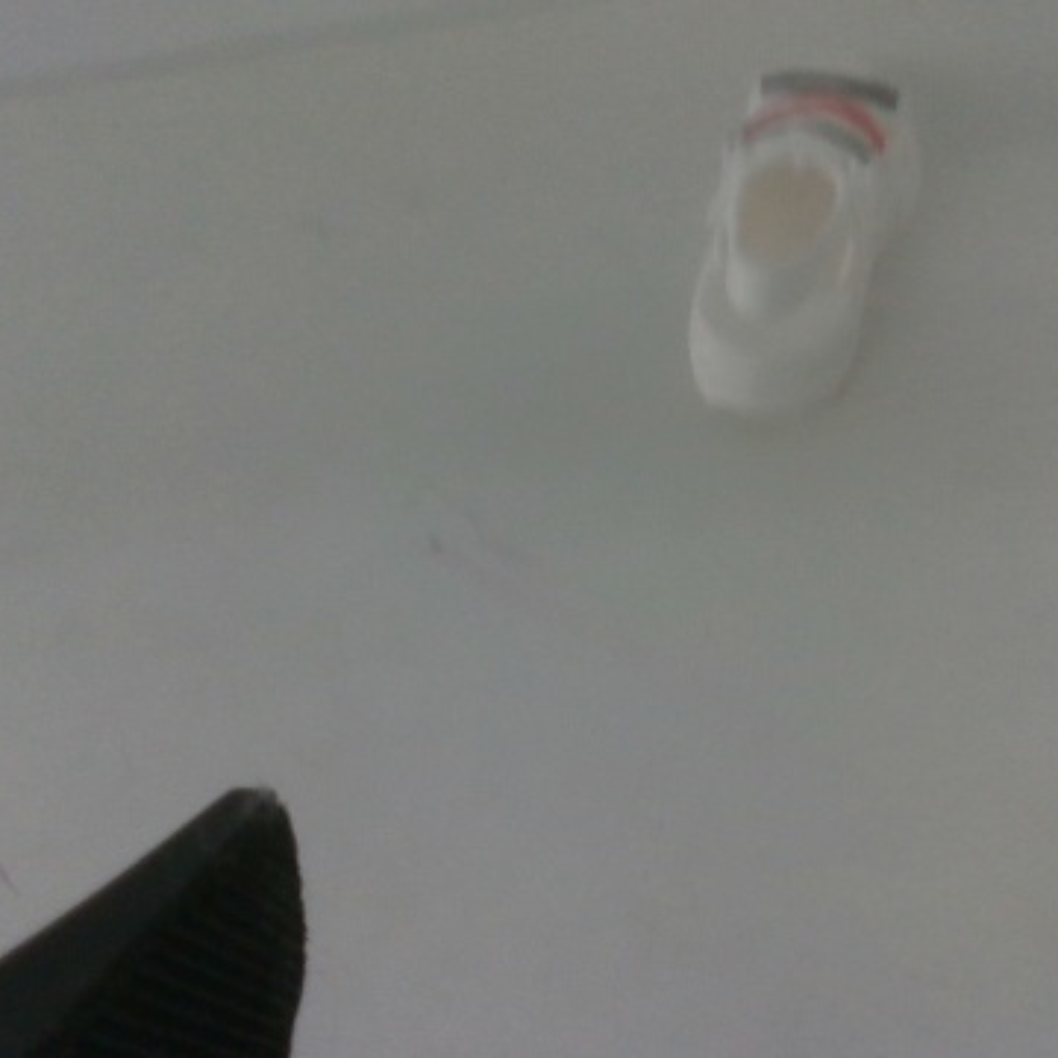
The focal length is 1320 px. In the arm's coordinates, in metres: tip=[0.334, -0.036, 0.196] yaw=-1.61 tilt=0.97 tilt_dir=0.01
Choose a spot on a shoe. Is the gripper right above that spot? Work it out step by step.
Shoe: pixel (800, 251)
Spot straight below the gripper: below the picture
Error right in the picture: about 0.031 m
Error up in the picture: about 0.234 m
Picture right, in the arm's axes = (cos(yaw), sin(yaw)) = (cos(-1.61), sin(-1.61)) = (-0.039, -0.999)
Picture up, in the arm's axes = (-sin(yaw), cos(yaw)) = (0.999, -0.039)
Move = error right * picture right + error up * picture up = 0.031 * (-0.039, -0.999) + 0.234 * (0.999, -0.039) = (0.233, -0.040) m
Target = tip + move = (0.334, -0.036) + (0.233, -0.040) = (0.567, -0.076) m
Length of the move = sqrt(0.233^2 + (-0.040)^2) = 0.236 m
Lined up (within 0.02 m)? 0.236 >= 0.02, so no
